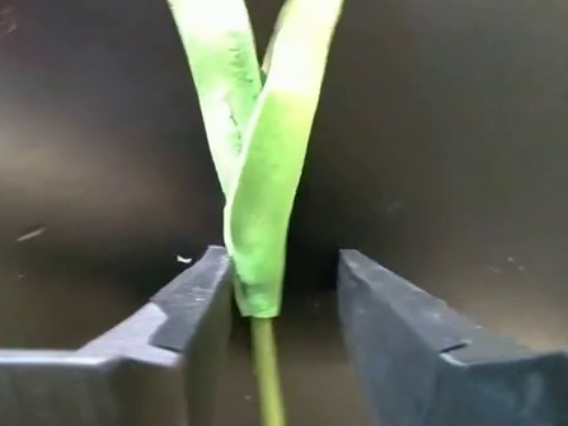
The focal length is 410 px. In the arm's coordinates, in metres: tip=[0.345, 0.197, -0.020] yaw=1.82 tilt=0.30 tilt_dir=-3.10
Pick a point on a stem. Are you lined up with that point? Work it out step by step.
Stem: pixel (264, 328)
Going straight down, the gripper lands at: (289, 272)
Gap right in the picture ≈ -0.008 m
Gap up in the picture ≈ -0.010 m
Picture right, in the arm's axes = (cos(yaw), sin(yaw)) = (cos(1.82), sin(1.82)) = (-0.247, 0.969)
Picture up, in the arm's axes = (-sin(yaw), cos(yaw)) = (-0.969, -0.247)
Move = gap right × picture right + gap up × picture up = -0.008 × (-0.247, 0.969) + (-0.010) × (-0.969, -0.247) = (0.012, -0.005) m
Goal = tip + move = (0.345, 0.197) + (0.012, -0.005) = (0.357, 0.192) m
Distance to move = √(0.012² + (-0.005)²) = 0.013 m
Lined up (within 0.02 m)? 0.013 < 0.02, so yes
